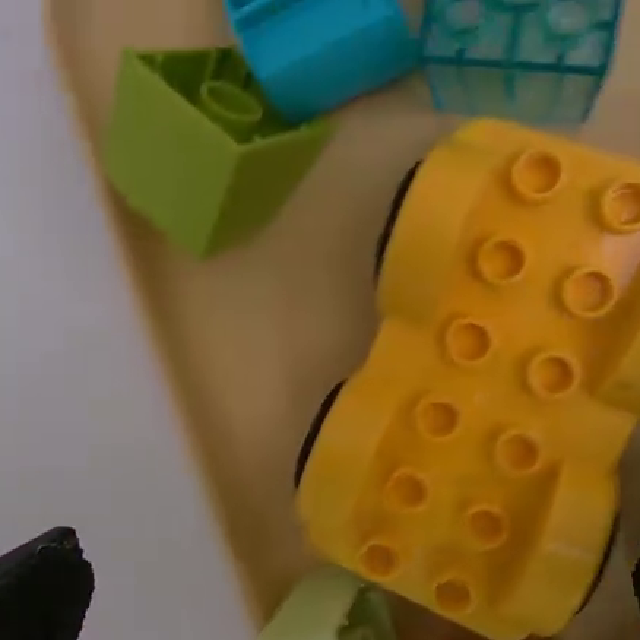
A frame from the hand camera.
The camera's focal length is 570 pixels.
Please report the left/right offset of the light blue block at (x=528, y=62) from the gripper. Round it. right: 1 in
